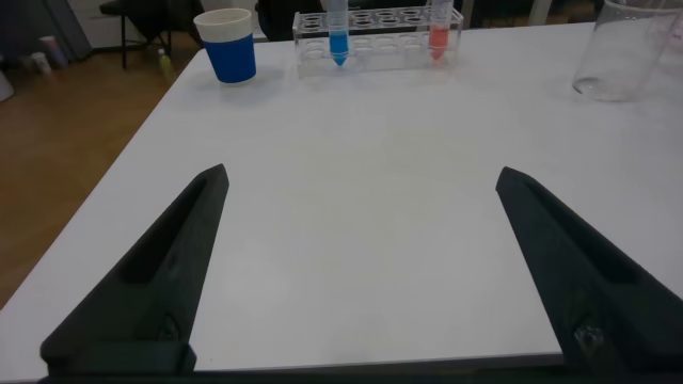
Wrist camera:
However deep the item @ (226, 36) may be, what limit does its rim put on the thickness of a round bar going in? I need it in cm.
6.7
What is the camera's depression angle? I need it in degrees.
43
